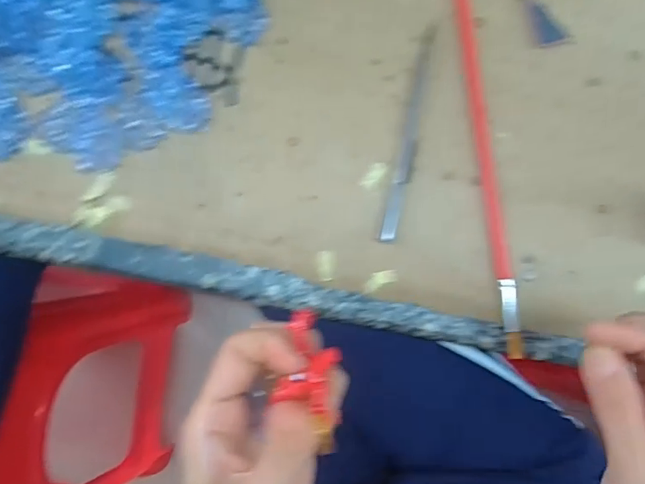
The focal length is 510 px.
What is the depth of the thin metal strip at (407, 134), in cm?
31.5
